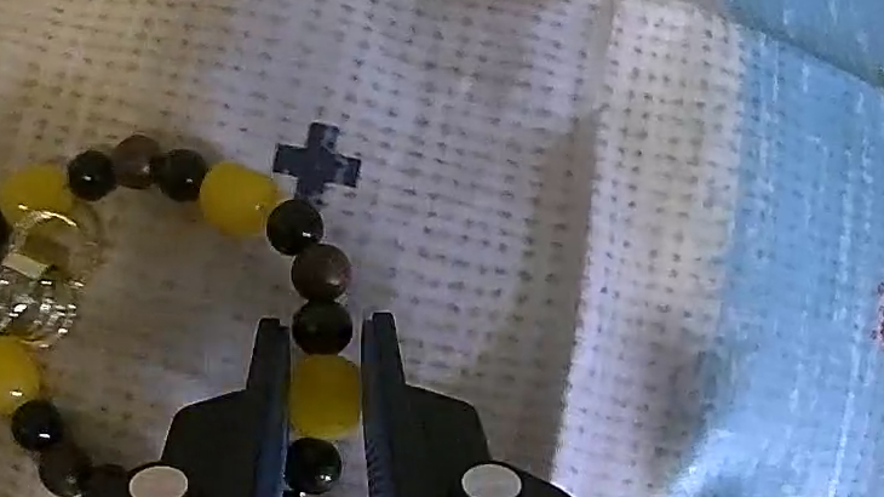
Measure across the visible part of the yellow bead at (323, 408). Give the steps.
Actual size: about 1.4 cm
Edge pixels: (323, 355), (323, 439)
Apparent size = 439 - 355 = 84 px
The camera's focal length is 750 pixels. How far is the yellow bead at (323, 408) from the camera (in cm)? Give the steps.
Depth = focal length * actual size / apparent size = 750 * 1.4 / 84 = 12.5 cm
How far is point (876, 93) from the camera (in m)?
0.15
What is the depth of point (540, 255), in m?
0.13
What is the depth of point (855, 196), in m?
0.14
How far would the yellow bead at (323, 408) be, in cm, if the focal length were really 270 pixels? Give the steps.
Depth = focal length * actual size / apparent size = 270 * 1.4 / 84 = 4.5 cm
